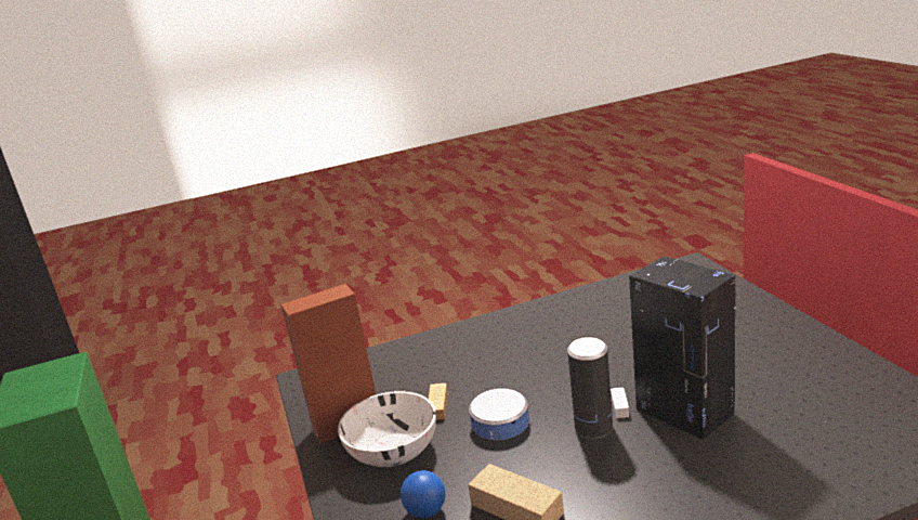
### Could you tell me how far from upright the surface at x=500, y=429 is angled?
Approximately 1 deg

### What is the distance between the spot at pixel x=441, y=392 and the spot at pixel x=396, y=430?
Approximately 3.8 inches

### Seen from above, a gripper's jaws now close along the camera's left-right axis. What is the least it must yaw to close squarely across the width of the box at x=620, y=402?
Approximately 6 deg

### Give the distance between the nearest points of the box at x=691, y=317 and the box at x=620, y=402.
Approximately 0.5 inches

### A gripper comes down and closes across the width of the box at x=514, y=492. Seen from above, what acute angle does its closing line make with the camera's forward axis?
Approximately 38 deg

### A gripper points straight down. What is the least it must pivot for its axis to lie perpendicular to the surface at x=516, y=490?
Approximately 0 deg

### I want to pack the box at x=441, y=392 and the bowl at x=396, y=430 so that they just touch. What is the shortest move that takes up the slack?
Approximately 0.8 inches

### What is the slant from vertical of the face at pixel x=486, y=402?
Approximately 90 deg

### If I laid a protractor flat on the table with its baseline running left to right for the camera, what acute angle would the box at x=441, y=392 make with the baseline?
Approximately 87 deg

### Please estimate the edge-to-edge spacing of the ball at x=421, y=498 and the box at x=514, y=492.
Approximately 1.2 inches

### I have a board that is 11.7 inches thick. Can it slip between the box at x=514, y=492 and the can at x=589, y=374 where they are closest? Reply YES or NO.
NO

